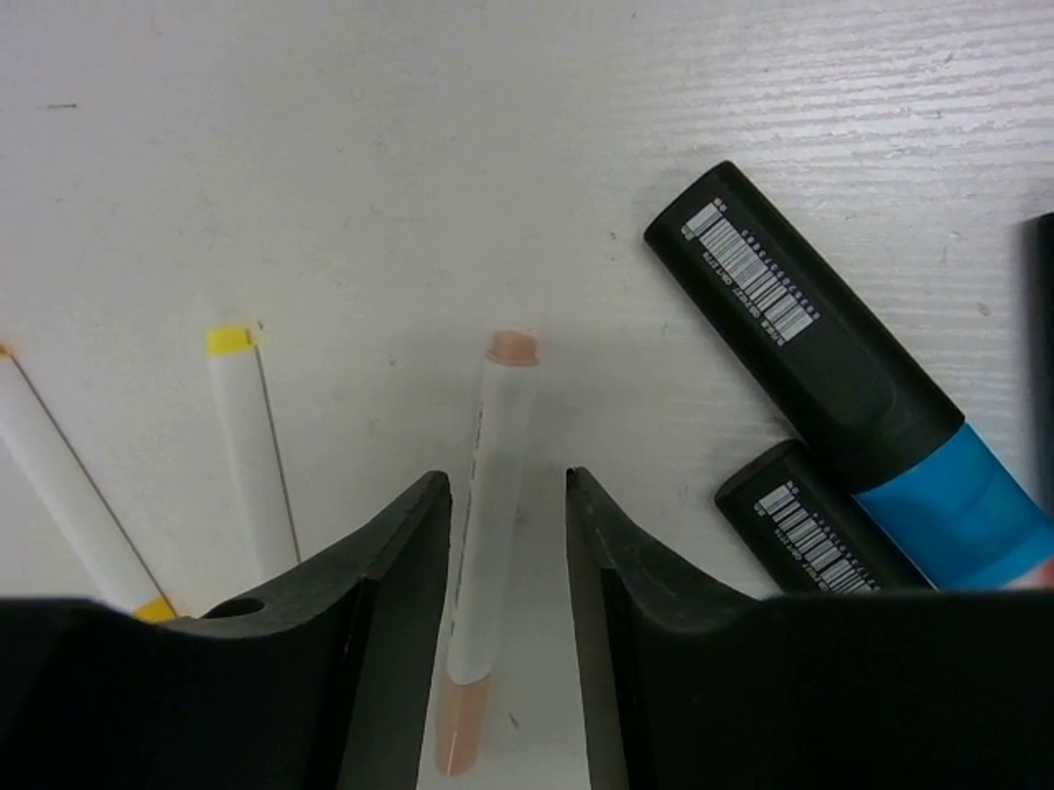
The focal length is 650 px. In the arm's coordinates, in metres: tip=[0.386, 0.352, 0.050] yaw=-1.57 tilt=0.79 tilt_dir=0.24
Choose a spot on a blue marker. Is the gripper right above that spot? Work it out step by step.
Blue marker: pixel (868, 412)
Where the gripper would land: (525, 468)
Offset right in the picture ~ 0.075 m
Offset up in the picture ~ 0.018 m
Picture right, in the arm's axes = (cos(yaw), sin(yaw)) = (cos(-1.57), sin(-1.57)) = (0.001, -1.000)
Picture up, in the arm's axes = (-sin(yaw), cos(yaw)) = (1.000, 0.001)
Move = offset right * picture right + offset up * picture up = 0.075 * (0.001, -1.000) + 0.018 * (1.000, 0.001) = (0.018, -0.075) m
New position = tip + move = (0.386, 0.352) + (0.018, -0.075) = (0.404, 0.277) m
Distance to move = sqrt(0.018**2 + (-0.075)**2) = 0.077 m
Lined up (within 0.02 m)? 0.077 >= 0.02, so no
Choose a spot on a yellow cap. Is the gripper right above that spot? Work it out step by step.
Yellow cap: pixel (224, 338)
Where the gripper would land: (525, 468)
Offset right in the picture ~ -0.079 m
Offset up in the picture ~ 0.034 m
Picture right, in the arm's axes = (cos(yaw), sin(yaw)) = (cos(-1.57), sin(-1.57)) = (0.001, -1.000)
Picture up, in the arm's axes = (-sin(yaw), cos(yaw)) = (1.000, 0.001)
Move = offset right * picture right + offset up * picture up = -0.079 * (0.001, -1.000) + 0.034 * (1.000, 0.001) = (0.034, 0.079) m
New position = tip + move = (0.386, 0.352) + (0.034, 0.079) = (0.420, 0.431) m
Distance to move = sqrt(0.034**2 + 0.079**2) = 0.086 m
Lined up (within 0.02 m)? 0.086 >= 0.02, so no
